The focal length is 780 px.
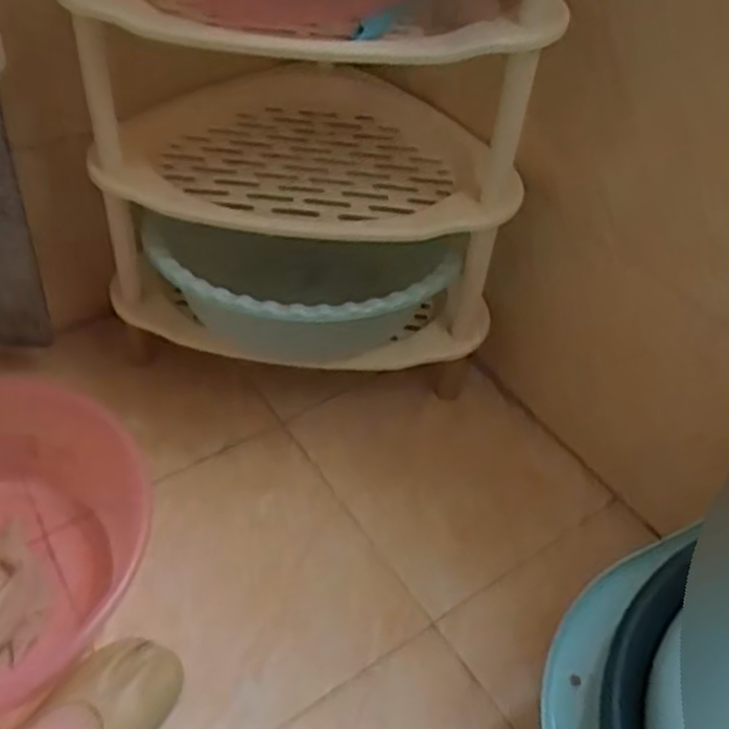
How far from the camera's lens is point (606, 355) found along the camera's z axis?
92.0cm

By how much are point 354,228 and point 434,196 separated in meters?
0.113

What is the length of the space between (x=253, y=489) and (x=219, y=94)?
48.7cm

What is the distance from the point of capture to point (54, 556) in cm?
84.9

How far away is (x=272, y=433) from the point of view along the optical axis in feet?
3.141

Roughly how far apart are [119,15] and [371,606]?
62.0 centimetres

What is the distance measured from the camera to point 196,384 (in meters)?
1.035

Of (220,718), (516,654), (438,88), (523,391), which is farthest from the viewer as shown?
(523,391)

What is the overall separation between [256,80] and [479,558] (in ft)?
2.059

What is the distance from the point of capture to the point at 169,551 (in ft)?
2.749

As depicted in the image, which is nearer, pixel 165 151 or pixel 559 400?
pixel 165 151

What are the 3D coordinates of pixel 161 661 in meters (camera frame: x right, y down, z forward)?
(-0.190, 0.273, 0.752)

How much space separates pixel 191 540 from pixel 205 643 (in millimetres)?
110

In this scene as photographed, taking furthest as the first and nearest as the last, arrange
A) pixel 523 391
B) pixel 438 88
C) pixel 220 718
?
pixel 523 391 > pixel 438 88 > pixel 220 718

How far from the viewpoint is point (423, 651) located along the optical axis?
31.96 inches

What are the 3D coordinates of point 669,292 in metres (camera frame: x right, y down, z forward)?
(0.310, -0.075, 0.819)

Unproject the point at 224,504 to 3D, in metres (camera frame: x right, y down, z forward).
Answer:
(-0.157, 0.154, 0.883)

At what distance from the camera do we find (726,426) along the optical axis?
0.794 m

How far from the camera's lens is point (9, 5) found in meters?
0.741

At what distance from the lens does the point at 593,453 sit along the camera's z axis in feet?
3.145

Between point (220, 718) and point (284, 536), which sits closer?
point (220, 718)

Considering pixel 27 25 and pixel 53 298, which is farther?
pixel 53 298

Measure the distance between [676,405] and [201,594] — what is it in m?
0.523
